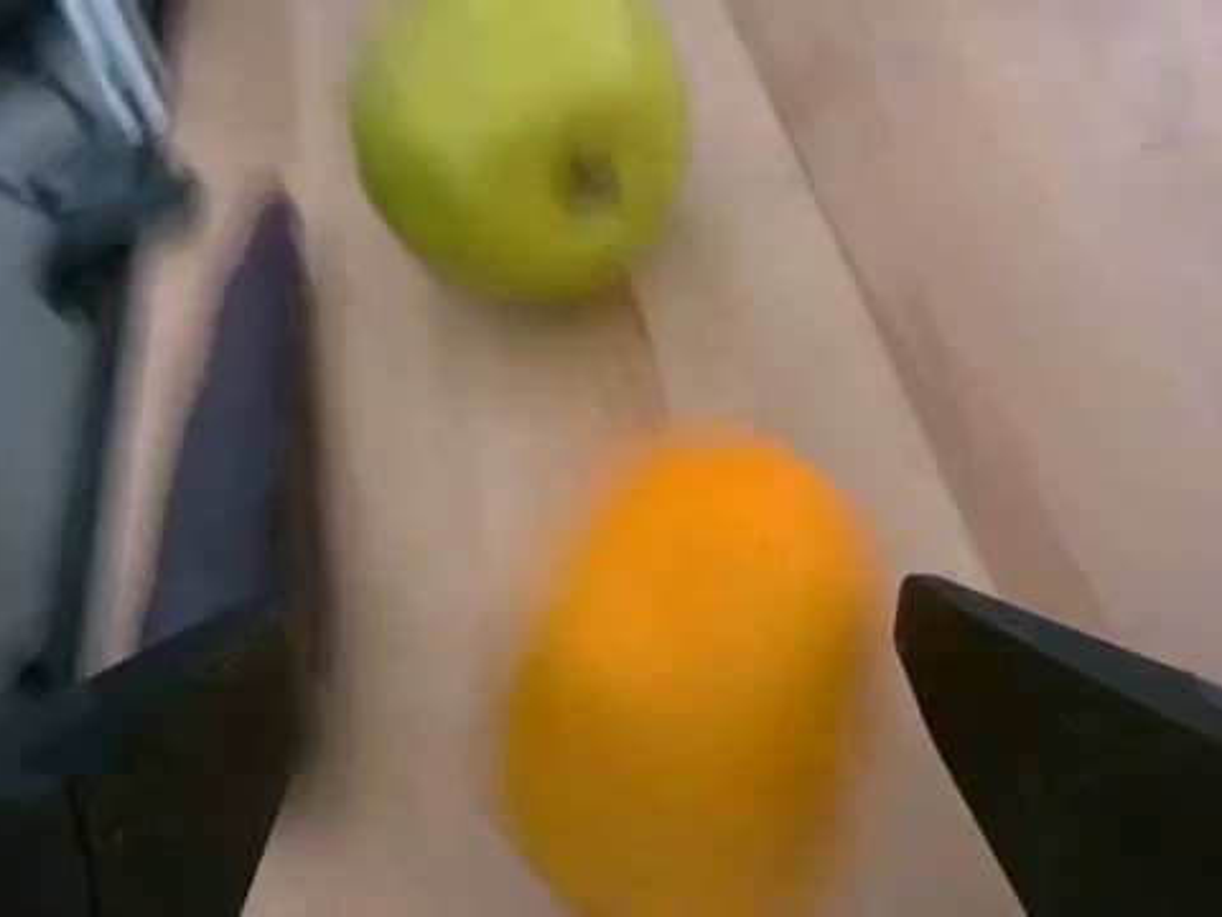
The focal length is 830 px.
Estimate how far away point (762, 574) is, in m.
0.11
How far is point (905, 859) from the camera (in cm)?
13.0
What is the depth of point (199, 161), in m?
0.29
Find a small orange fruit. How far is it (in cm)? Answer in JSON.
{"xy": [691, 666], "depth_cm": 10.4}
